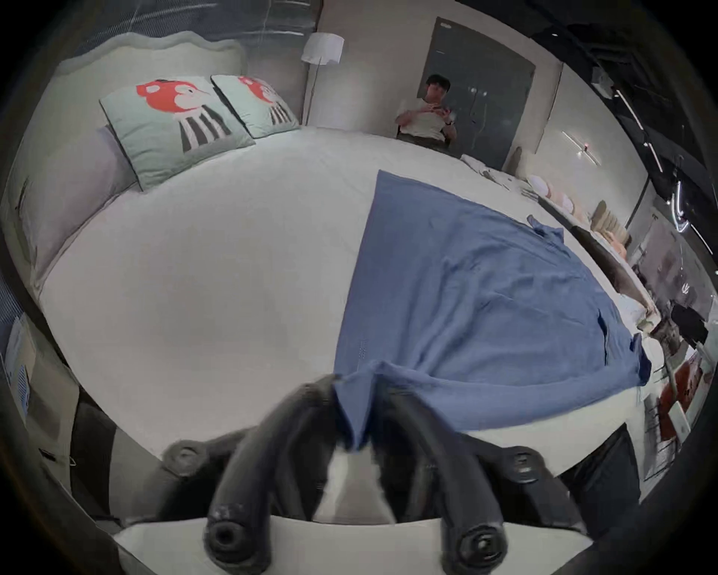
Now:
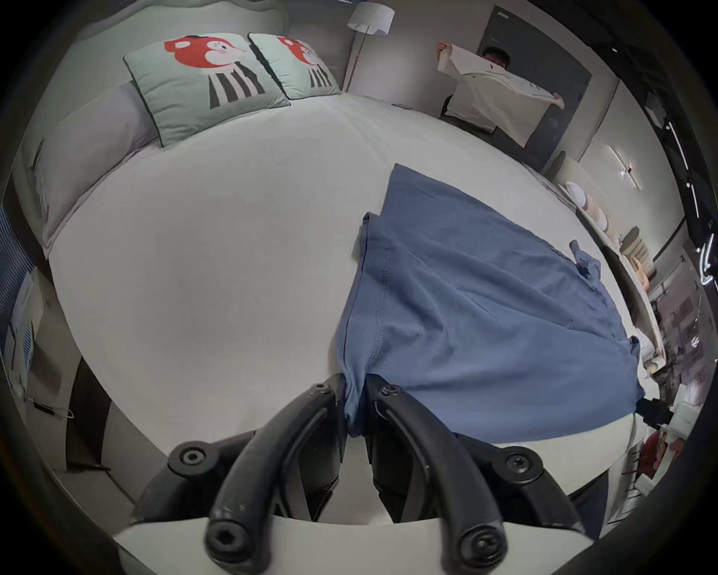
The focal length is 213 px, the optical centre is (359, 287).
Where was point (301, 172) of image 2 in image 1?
[275, 203]
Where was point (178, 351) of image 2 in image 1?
[182, 366]
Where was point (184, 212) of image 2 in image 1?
[174, 247]
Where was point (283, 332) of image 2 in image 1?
[278, 337]
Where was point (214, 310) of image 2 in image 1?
[213, 326]
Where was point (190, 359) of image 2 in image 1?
[194, 371]
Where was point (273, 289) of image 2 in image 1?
[265, 302]
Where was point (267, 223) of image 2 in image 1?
[252, 249]
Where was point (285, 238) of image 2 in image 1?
[269, 259]
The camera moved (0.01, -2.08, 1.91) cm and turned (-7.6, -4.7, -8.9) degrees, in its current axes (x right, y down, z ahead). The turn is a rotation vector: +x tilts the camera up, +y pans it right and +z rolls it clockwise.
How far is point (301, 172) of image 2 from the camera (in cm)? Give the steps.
In image 1: (275, 203)
Lens distortion: too large to triangulate
Depth ≈ 23.1 cm
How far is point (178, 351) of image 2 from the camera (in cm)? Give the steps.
In image 1: (182, 366)
Lens distortion: too large to triangulate
Depth ≈ 10.0 cm
